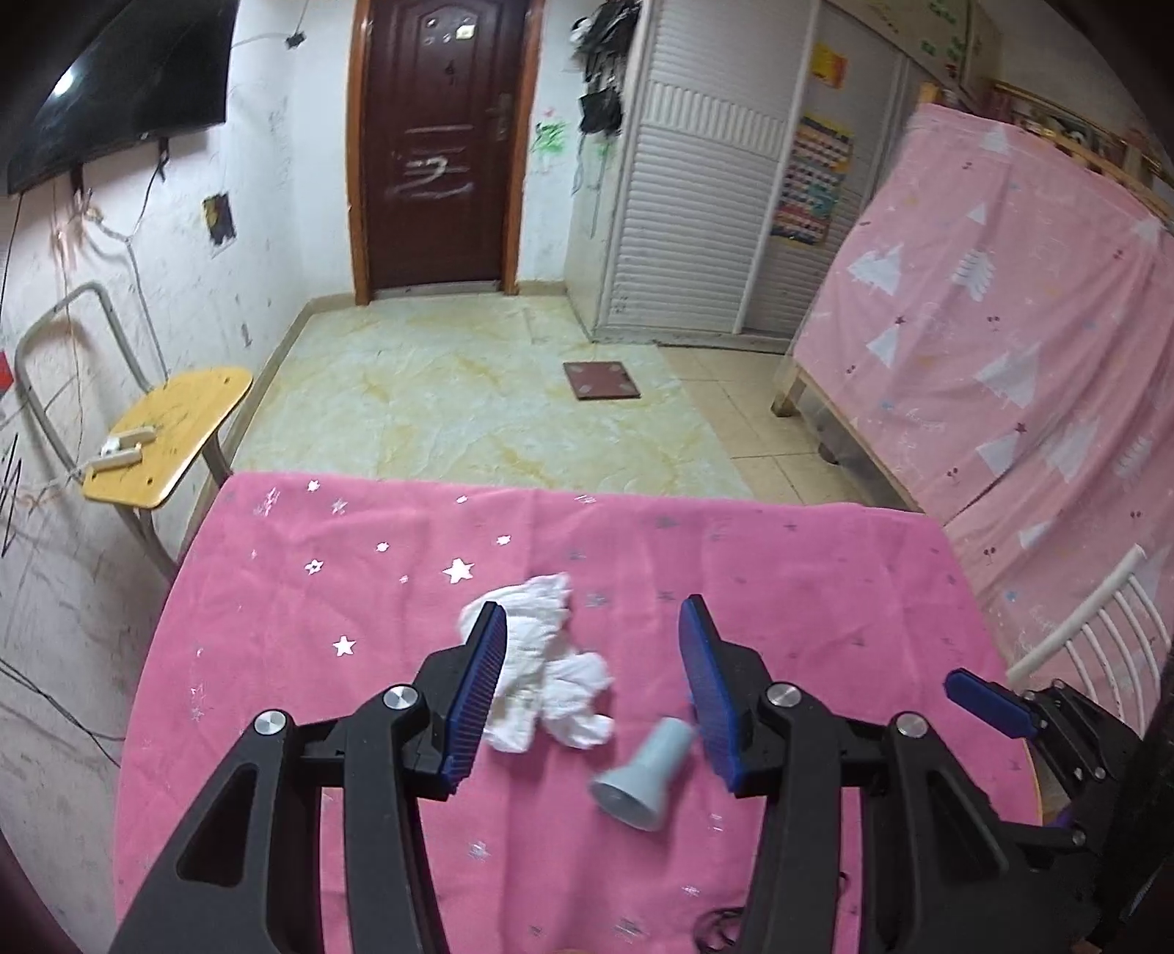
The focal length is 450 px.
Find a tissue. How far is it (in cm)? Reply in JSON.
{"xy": [547, 672], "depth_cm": 18.8}
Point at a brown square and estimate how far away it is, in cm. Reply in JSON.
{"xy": [602, 380], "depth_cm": 177.5}
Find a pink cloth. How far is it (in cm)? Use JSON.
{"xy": [331, 683], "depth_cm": 17.9}
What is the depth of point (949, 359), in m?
1.00
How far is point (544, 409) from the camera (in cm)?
160.2
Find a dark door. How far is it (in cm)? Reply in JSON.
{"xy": [437, 147], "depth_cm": 161.7}
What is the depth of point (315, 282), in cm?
187.7
